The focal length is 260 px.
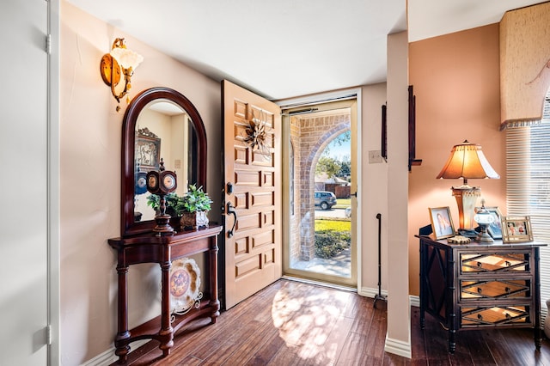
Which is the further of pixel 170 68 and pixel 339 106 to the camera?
pixel 339 106

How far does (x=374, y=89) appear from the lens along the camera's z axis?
2885 mm

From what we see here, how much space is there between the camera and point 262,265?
304 centimetres

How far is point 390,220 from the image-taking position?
191 centimetres

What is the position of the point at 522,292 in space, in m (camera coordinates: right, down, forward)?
(1.80, 0.80, 1.90)

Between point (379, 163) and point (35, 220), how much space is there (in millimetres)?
2861

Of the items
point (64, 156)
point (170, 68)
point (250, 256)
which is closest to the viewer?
point (64, 156)

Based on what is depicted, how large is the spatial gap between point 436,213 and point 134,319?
8.22 feet

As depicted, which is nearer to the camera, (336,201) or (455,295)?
(455,295)

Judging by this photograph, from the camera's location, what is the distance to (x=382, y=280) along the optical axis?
2.82m

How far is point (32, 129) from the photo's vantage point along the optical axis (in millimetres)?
1400

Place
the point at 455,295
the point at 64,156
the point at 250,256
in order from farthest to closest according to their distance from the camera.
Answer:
the point at 250,256, the point at 455,295, the point at 64,156

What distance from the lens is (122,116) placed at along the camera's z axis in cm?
190

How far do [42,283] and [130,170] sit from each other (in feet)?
2.73

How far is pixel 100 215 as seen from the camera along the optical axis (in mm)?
1767

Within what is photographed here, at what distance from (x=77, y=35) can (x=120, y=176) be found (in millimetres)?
917

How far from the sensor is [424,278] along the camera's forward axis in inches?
86.7

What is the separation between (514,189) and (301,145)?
2.16 meters

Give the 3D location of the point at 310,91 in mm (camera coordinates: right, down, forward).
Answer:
(422, -1082, 3100)

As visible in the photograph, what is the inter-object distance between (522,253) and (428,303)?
2.51ft

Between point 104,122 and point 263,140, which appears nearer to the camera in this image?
point 104,122

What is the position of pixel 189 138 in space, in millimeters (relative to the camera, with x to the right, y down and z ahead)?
(-786, -407, 2408)

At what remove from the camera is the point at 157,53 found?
7.07ft
